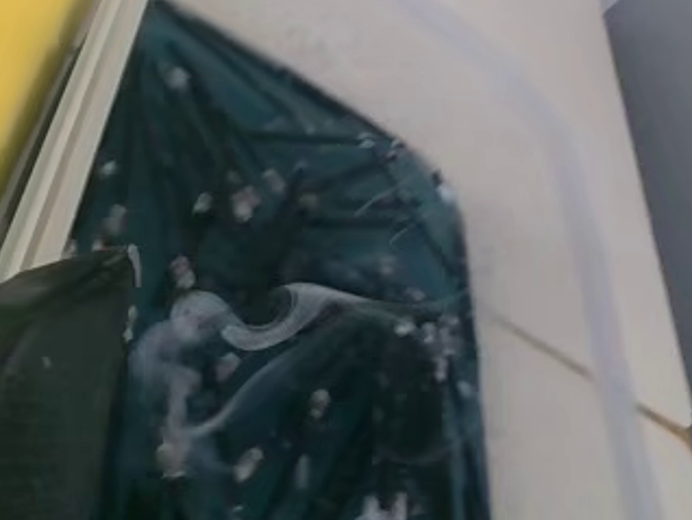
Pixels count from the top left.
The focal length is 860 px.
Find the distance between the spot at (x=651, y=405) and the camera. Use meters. 0.343 meters
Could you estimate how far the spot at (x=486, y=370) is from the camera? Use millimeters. 252 millimeters
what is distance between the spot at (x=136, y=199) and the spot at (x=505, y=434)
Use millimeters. 126 millimeters
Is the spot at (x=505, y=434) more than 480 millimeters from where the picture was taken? No
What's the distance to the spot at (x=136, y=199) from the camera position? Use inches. 7.4 inches
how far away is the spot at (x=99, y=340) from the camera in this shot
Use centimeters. 9.2 centimeters
